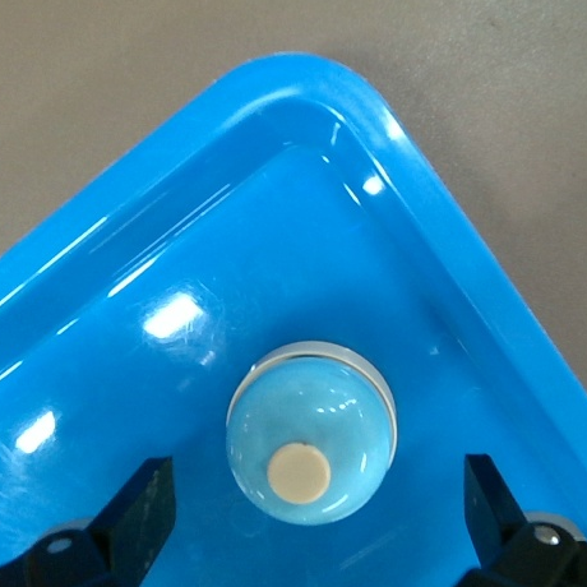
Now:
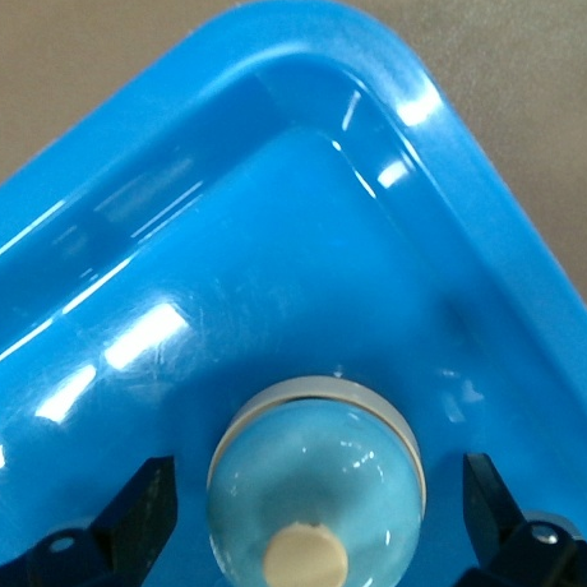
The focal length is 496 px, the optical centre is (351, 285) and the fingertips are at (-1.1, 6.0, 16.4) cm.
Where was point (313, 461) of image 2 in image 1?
[308, 401]
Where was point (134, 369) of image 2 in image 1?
[170, 335]
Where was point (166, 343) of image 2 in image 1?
[194, 316]
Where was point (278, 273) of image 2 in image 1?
[283, 260]
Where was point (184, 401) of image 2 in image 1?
[209, 360]
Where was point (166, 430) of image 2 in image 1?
[195, 383]
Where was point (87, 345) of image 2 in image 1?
[133, 316]
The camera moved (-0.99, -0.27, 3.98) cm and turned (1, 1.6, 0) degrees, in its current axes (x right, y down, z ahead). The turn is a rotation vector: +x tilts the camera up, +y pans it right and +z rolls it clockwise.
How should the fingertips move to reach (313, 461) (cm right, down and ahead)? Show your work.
Match in image 1: (308, 401)
Lens distortion: small
With the camera's turn undone = (308, 401) rotated by (-1, -1.6, 0) degrees = (294, 411)
Parallax in y = 411 - 461 = -50 px
Pixels from centre = 411 - 285 = 126 px
Depth = (focal length · move down - pixels from centre · move ahead) / parallax = (496 · (-0.27) - 126 · 3.98) / (-50) = (-133.92 - 501.48) / (-50) = -635.4 / (-50) = 12.7 cm
Right of the camera = (x - centre x) · depth / focal length = (313 - 351) · 12.7 / 496 = -1.0 cm
Down from the camera = (y - centre y) · depth / focal length = (461 - 285) · 12.7 / 496 = 4.5 cm
Offset = (right, down, depth) - fingertips = (-1.0, 4.5, 12.7) - (-1.1, 6.0, 16.4) = (0.1, -1.5, -3.7) cm
Between the fingers? no
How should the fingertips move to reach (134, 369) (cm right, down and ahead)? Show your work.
Match in image 1: (170, 335)
Lens distortion: small
With the camera's turn undone = (170, 335) rotated by (-1, -1.6, 0) degrees = (154, 344)
Parallax in y = 344 - 369 = -25 px
Pixels from centre = 344 - 285 = 59 px
Depth = (focal length · move down - pixels from centre · move ahead) / parallax = (496 · (-0.27) - 59 · 3.98) / (-25) = (-133.92 - 234.82) / (-25) = -368.74 / (-25) = 14.7 cm
Right of the camera = (x - centre x) · depth / focal length = (134 - 351) · 14.7 / 496 = -6.4 cm
Down from the camera = (y - centre y) · depth / focal length = (369 - 285) · 14.7 / 496 = 2.5 cm
Offset = (right, down, depth) - fingertips = (-6.4, 2.5, 14.7) - (-1.1, 6.0, 16.4) = (-5.3, -3.5, -1.7) cm
Between the fingers? no
